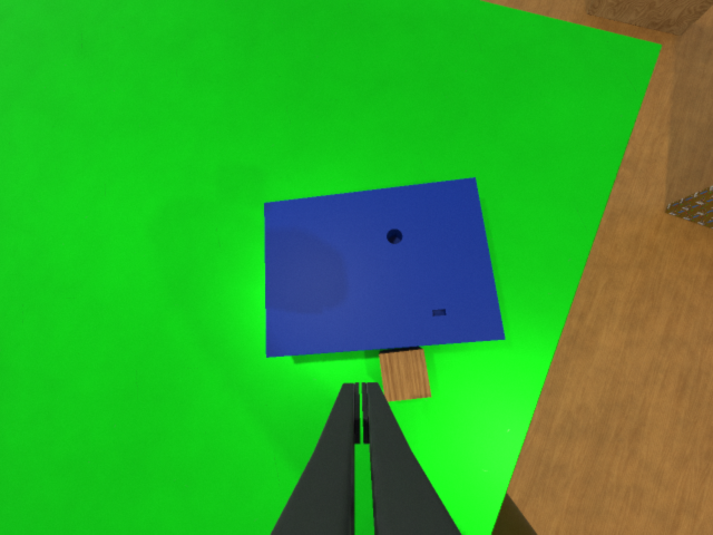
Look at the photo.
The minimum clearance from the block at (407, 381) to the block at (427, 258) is 4 millimetres.
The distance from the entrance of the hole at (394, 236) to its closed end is 23 millimetres.
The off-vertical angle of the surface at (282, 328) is 90 deg.
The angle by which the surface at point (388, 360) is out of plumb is 90 deg.
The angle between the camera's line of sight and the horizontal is 77 deg.
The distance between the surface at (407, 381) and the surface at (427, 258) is 112 millimetres.
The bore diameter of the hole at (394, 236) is 15 millimetres.
